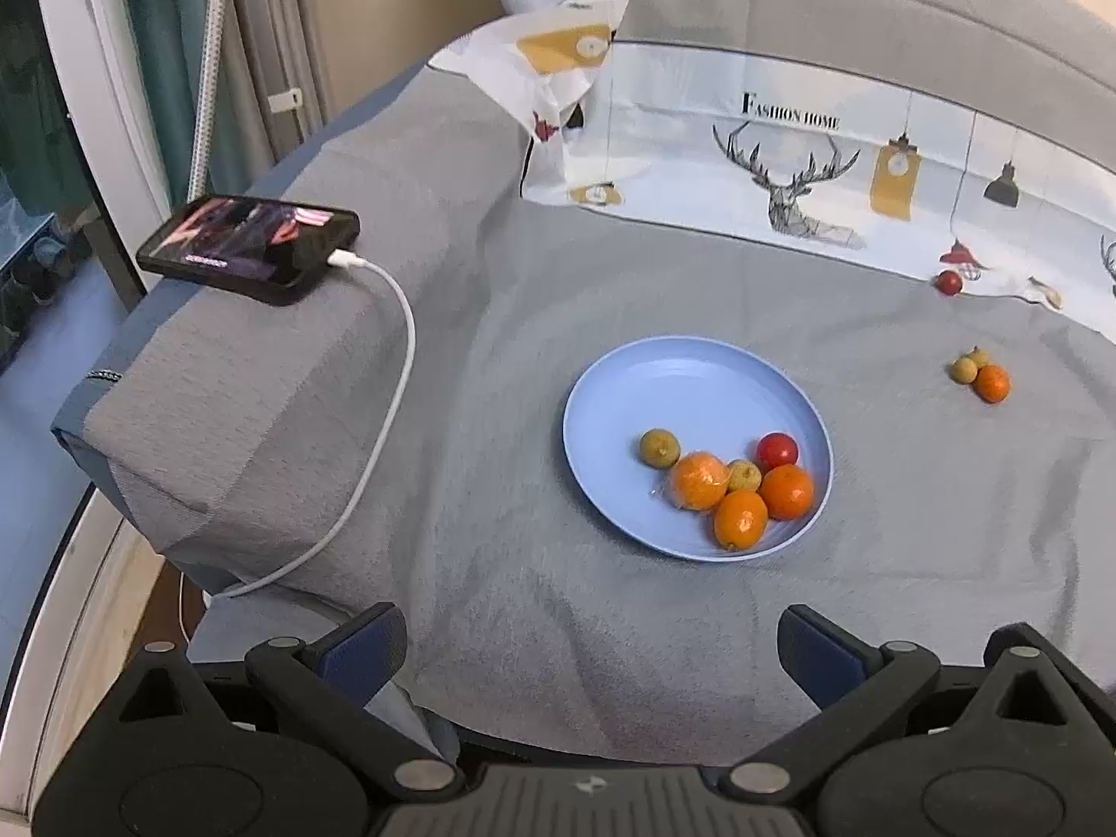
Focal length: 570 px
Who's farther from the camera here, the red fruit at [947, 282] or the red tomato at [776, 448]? the red fruit
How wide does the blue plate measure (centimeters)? 19.5 cm
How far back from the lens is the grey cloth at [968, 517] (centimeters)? 39.2 cm
